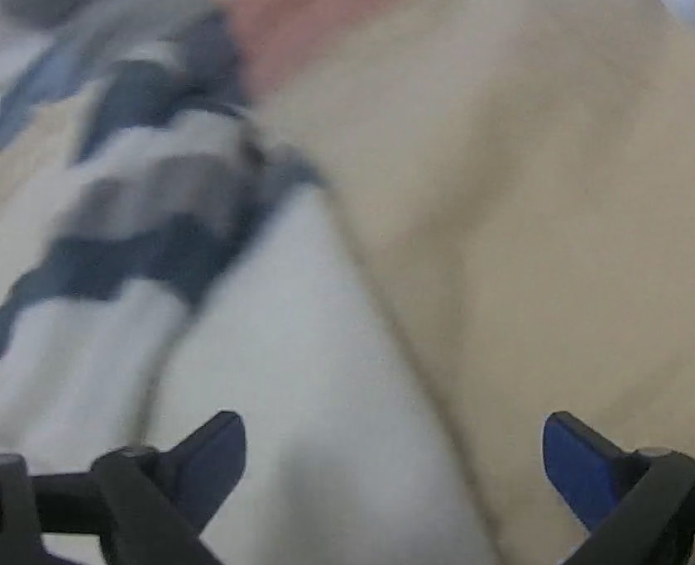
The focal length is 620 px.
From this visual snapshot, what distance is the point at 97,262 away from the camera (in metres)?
0.293

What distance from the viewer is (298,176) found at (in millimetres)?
296

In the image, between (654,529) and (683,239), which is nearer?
(654,529)

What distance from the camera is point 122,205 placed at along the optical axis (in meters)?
0.298

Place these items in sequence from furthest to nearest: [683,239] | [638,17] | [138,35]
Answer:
[138,35] → [638,17] → [683,239]

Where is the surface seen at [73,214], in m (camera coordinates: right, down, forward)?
(-0.148, -0.036, 0.307)

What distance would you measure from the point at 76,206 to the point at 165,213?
66 mm

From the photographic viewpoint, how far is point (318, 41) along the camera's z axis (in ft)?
1.344

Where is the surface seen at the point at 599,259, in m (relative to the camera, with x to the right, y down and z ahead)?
(0.090, -0.008, 0.207)

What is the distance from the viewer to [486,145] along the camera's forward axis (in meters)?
0.240

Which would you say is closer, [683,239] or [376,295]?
[683,239]

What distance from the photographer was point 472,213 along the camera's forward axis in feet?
0.771

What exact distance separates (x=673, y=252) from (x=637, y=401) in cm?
5.7

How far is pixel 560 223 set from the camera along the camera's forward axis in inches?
8.71

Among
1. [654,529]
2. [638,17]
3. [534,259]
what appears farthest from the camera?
[638,17]

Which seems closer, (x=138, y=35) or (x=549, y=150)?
(x=549, y=150)

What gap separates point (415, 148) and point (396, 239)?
45 millimetres

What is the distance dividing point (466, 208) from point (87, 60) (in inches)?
20.06

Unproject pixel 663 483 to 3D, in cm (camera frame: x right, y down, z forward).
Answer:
(4.6, 3.0, 7.9)

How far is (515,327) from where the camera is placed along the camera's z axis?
211mm

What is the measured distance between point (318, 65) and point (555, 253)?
23.8 cm

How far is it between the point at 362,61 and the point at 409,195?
0.159 meters

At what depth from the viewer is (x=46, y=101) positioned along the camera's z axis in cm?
60.8
